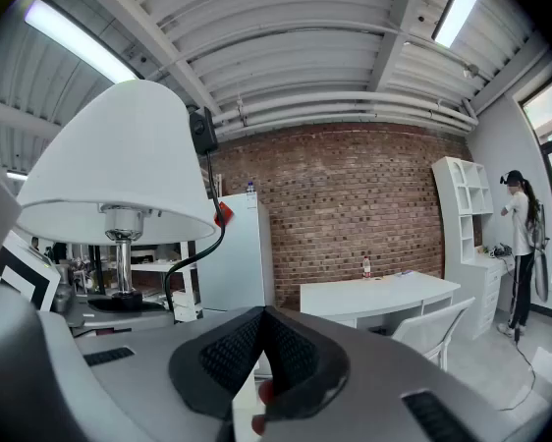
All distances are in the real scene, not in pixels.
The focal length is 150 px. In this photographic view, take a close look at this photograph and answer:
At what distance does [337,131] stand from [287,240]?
1401mm

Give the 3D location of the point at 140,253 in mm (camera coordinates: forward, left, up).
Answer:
(1190, 1421, -324)

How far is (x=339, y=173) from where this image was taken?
4.982 feet

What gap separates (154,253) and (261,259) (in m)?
1.315

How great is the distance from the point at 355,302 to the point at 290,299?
0.780 m

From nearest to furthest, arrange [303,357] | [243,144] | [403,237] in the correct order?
[303,357] < [403,237] < [243,144]

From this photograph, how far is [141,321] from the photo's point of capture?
93mm

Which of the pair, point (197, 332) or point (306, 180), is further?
point (306, 180)

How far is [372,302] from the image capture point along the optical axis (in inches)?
30.30

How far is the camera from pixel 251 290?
36.03 inches

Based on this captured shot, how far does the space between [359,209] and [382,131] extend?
109.4cm

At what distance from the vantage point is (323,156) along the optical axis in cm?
156.3

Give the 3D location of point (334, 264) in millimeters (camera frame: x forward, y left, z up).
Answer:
(1421, -597, -435)

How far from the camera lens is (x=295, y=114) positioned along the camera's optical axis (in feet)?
4.658

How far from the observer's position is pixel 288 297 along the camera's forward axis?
4.729ft

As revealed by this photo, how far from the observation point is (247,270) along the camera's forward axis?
36.80 inches

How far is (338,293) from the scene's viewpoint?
100.4 cm

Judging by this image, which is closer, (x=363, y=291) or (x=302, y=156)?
(x=363, y=291)

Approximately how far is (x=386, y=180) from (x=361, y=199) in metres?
0.397

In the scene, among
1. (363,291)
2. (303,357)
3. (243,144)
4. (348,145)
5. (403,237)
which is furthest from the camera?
(243,144)

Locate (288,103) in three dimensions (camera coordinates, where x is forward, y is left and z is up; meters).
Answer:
(1.269, -0.134, 1.151)

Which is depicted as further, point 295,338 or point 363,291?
point 363,291

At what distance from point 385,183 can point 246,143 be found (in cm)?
166.7
